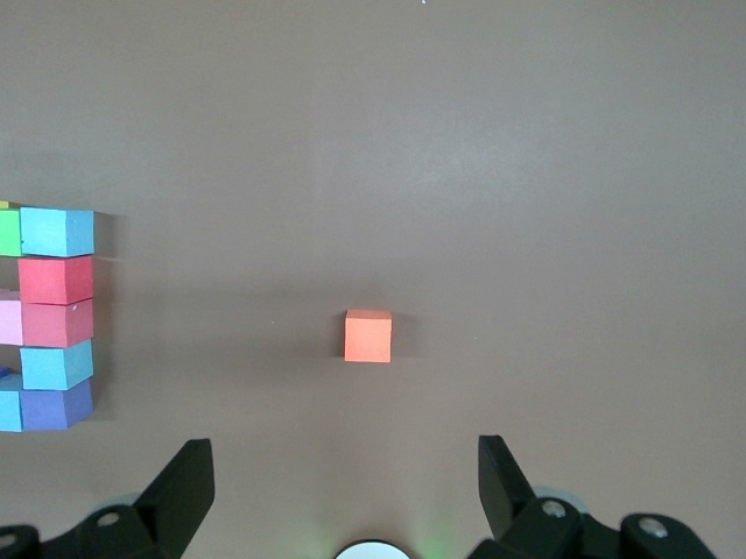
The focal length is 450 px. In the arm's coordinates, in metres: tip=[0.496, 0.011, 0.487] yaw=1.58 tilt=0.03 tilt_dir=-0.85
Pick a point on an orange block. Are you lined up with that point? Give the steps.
Orange block: pixel (366, 326)
Spot straight below the gripper: (373, 275)
Error right in the picture: about -0.010 m
Error up in the picture: about -0.062 m
Picture right, in the arm's axes = (cos(yaw), sin(yaw)) = (cos(1.58), sin(1.58)) = (-0.009, 1.000)
Picture up, in the arm's axes = (-sin(yaw), cos(yaw)) = (-1.000, -0.009)
Move = error right * picture right + error up * picture up = -0.010 * (-0.009, 1.000) + (-0.062) * (-1.000, -0.009) = (0.062, -0.009) m
Goal = tip + move = (0.496, 0.011) + (0.062, -0.009) = (0.558, 0.002) m
Length of the move = sqrt(0.062^2 + (-0.009)^2) = 0.063 m
Lined up (within 0.02 m)? 0.063 >= 0.02, so no
